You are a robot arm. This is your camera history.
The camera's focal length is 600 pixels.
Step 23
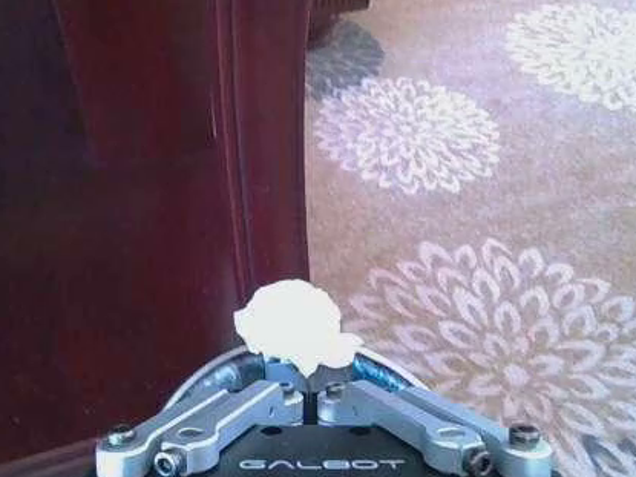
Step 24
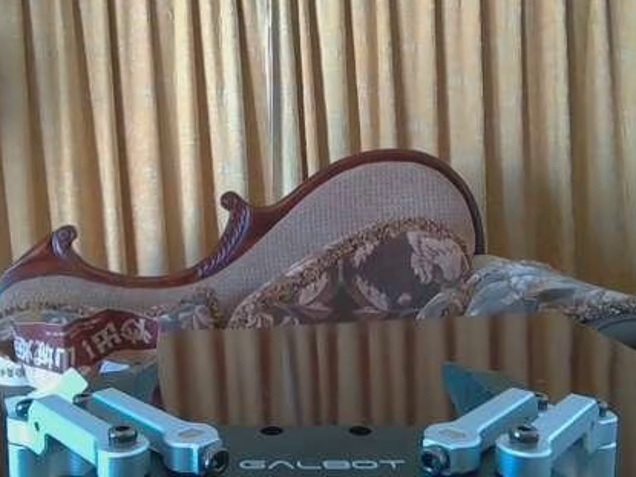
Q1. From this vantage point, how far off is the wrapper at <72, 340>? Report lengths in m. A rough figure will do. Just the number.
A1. 0.58

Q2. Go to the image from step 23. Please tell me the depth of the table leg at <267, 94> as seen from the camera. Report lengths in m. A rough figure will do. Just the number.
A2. 0.45

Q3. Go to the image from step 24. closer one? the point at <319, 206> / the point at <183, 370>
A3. point at <183, 370>

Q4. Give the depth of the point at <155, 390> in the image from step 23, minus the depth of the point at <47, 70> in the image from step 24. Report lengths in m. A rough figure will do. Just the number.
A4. -1.77

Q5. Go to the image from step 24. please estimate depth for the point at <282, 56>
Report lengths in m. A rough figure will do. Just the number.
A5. 2.44

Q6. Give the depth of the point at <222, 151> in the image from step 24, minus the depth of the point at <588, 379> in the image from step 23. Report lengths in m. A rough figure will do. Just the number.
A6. 1.69

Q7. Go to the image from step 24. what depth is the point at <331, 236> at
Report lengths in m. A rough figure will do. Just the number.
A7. 1.90

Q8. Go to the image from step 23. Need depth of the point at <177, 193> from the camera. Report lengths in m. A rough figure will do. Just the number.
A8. 0.78

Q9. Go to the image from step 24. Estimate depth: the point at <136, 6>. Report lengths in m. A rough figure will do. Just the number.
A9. 2.38

